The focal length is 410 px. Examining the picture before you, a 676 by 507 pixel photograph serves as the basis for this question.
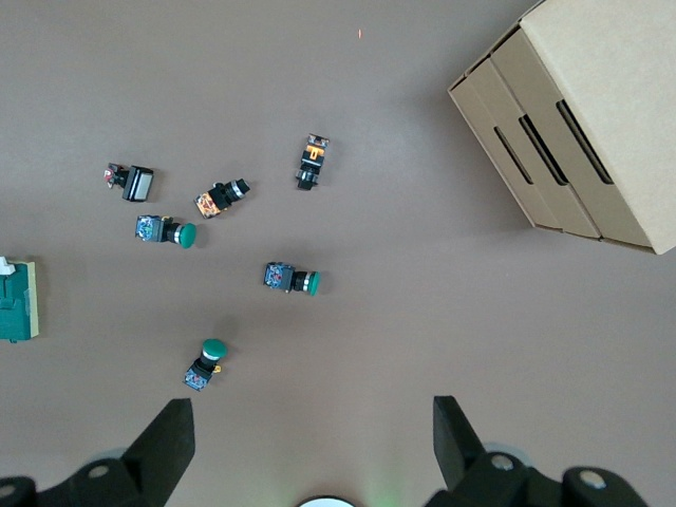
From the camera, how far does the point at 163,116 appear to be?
1.949 ft

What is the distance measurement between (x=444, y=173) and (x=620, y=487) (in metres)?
0.548

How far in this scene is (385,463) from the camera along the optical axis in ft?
2.253

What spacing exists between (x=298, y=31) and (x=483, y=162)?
32.5 centimetres

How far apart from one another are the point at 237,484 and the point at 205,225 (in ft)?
1.463

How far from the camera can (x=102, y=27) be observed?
1.885 feet

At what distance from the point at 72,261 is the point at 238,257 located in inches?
10.30

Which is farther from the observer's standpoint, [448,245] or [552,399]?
[552,399]

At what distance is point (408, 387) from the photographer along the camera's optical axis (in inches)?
26.09

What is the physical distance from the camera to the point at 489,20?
567 millimetres

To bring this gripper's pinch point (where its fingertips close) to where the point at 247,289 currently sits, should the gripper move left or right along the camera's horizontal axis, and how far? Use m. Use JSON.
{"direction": "left", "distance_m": 0.134}

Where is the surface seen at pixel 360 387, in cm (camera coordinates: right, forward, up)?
(3.3, 66.4, -21.4)

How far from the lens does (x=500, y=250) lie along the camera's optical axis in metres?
0.623

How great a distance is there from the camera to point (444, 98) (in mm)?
586

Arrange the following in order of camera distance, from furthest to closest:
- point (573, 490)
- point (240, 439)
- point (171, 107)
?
point (240, 439), point (171, 107), point (573, 490)

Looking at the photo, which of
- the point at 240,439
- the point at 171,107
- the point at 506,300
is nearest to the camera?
the point at 171,107

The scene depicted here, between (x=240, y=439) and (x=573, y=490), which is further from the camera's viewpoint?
(x=240, y=439)

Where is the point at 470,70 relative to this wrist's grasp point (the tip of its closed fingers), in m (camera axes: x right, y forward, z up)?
(0.164, 0.314, 0.277)

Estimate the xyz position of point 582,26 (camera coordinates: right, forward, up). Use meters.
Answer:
(0.201, 0.336, 0.189)

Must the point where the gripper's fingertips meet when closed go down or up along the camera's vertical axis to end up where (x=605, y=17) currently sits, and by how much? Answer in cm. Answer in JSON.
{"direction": "up", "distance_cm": 25.6}

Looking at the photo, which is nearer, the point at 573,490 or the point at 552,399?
the point at 573,490

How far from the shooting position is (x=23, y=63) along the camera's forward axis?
22.98 inches

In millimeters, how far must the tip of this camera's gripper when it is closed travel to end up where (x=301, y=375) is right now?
518

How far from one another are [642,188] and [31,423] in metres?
0.916

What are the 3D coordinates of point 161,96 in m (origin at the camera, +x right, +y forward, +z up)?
(-0.261, 0.589, 0.230)

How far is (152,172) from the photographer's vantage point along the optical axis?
60.6cm

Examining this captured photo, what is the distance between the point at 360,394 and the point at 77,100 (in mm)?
620
